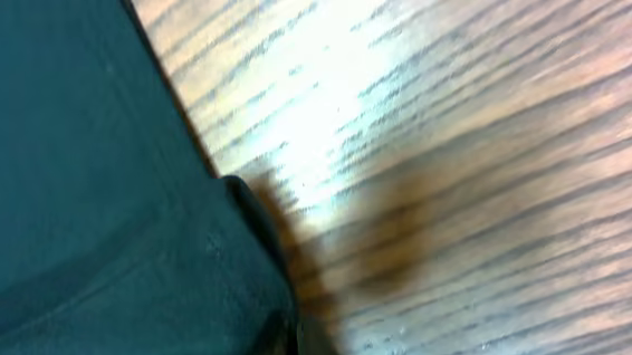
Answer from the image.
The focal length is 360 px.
does the tool need to go right to center on the garment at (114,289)
True or false?
False.
If the hand keeps moving straight where it points, how far until the fingertips are level with the garment? I need it in cm. Use a full sentence.
Moving straight along its axis, the tool tip reaches the level of the garment after 3.7 cm.
